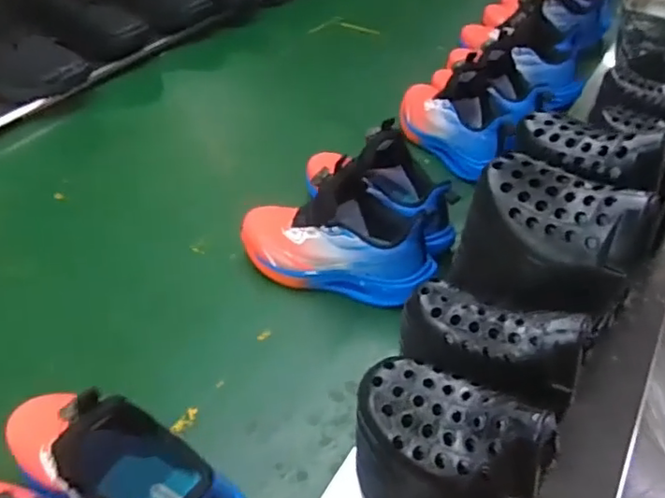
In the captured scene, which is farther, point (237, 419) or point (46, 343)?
point (46, 343)

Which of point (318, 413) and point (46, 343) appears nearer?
point (318, 413)

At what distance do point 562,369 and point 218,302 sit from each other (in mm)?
459

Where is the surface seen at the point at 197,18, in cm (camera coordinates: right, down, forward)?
(-27.5, -48.6, 132.7)

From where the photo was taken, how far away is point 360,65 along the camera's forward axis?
4.421 feet

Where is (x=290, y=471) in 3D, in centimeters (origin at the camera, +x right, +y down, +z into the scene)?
(-3.9, 21.5, 56.8)

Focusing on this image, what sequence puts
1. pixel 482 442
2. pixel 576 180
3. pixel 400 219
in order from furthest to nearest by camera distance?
1. pixel 400 219
2. pixel 576 180
3. pixel 482 442

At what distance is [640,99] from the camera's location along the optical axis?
872mm

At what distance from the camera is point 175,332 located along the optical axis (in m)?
0.721

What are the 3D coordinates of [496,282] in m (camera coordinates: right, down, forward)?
(0.148, 0.031, 0.513)

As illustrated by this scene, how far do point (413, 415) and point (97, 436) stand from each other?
29.1 centimetres

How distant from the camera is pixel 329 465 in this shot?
563 mm

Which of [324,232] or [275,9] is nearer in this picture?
[324,232]

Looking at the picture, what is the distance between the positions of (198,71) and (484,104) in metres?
0.655

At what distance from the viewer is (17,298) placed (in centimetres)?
77.5

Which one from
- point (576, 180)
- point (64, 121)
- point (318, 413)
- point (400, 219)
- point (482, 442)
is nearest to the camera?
point (482, 442)

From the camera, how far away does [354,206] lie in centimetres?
72.9

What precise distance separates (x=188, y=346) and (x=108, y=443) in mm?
177

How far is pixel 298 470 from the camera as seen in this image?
0.567 metres

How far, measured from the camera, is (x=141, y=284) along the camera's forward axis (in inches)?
30.92

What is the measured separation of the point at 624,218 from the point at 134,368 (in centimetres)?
53.2

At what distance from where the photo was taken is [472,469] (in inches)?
15.07

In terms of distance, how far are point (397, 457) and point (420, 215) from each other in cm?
33.2
